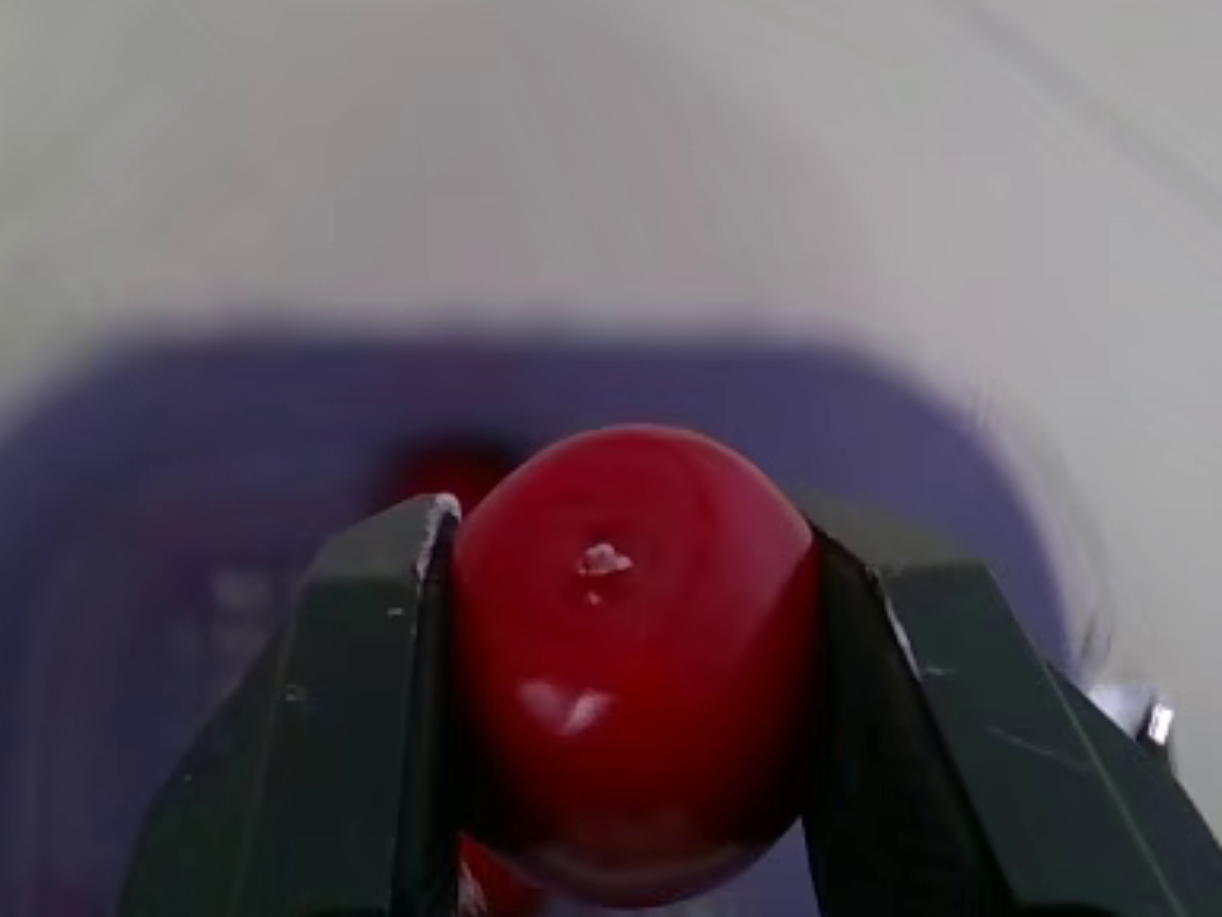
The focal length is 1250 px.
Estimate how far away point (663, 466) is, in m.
0.082
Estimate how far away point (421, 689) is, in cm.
6.9
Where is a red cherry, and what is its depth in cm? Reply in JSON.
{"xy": [638, 574], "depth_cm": 7.6}
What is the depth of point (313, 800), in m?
0.061
